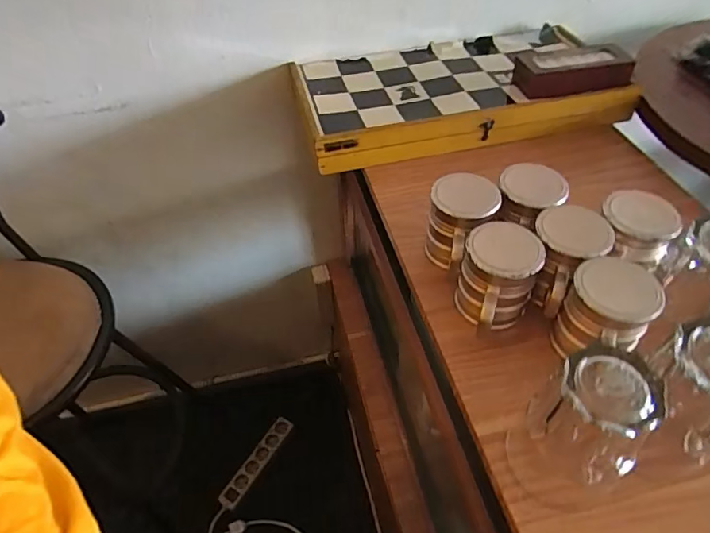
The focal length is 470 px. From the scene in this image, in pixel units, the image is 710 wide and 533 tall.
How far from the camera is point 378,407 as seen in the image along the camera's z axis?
36.01 inches

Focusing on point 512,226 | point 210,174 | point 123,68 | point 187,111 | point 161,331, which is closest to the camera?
point 512,226

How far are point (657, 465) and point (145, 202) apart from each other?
0.931 m

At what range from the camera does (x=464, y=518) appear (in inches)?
29.96

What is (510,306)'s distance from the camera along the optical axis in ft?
1.535

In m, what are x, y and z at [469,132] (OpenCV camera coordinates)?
(0.164, -0.192, 0.673)

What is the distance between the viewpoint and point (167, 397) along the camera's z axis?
4.486 feet

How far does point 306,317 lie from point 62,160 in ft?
2.242

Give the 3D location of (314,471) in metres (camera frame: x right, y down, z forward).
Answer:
(-0.110, 0.565, 1.288)

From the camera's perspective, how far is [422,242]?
0.576 meters

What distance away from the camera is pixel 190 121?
2.810 feet

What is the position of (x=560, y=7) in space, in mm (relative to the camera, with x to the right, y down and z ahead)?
(465, -586, 1068)

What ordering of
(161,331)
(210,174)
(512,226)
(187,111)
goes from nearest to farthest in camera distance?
(512,226), (187,111), (210,174), (161,331)

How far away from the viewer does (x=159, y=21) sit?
691mm

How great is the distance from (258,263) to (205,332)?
28.8 cm

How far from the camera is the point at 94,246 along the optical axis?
985mm

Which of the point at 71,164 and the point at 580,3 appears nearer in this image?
the point at 71,164

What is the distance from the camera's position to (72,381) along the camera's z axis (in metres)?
0.728

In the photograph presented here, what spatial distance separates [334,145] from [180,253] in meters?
0.568

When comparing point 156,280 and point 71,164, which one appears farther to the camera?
point 156,280

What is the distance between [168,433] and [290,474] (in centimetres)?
36.1

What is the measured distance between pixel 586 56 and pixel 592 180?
19.9 centimetres

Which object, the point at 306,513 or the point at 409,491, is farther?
the point at 306,513
